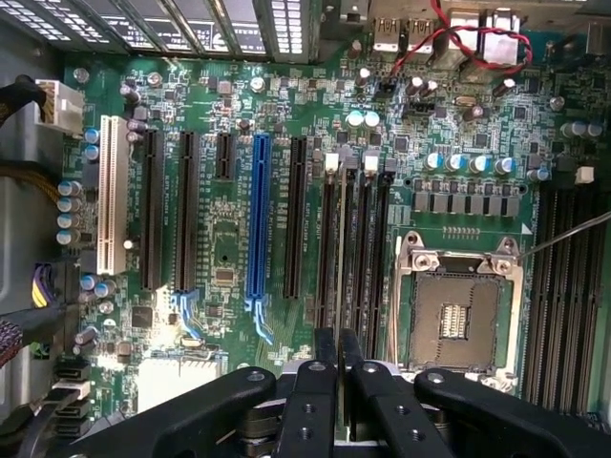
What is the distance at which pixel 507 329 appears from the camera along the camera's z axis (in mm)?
218

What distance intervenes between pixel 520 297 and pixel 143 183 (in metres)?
0.224

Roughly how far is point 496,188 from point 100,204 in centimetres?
21.9

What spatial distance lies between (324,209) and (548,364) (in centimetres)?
15.9

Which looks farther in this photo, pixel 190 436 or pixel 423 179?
pixel 423 179

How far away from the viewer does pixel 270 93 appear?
210mm

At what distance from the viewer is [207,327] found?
8.56 inches

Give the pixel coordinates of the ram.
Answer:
(341,259)

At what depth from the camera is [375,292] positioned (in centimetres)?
21.5

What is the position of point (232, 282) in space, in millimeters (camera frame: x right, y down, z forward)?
(-41, 28, 216)

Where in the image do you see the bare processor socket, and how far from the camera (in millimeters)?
(458, 314), 217 millimeters

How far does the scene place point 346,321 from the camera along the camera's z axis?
21.5cm

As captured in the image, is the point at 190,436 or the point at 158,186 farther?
the point at 158,186

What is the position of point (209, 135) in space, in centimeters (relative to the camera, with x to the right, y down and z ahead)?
(-5.3, -5.5, 21.1)

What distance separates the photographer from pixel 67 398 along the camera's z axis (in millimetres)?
203

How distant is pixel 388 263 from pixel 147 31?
174 millimetres

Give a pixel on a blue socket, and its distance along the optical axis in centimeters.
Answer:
(258, 219), 20.6 centimeters

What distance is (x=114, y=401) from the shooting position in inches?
8.63

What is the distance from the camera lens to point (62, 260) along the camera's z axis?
0.199m
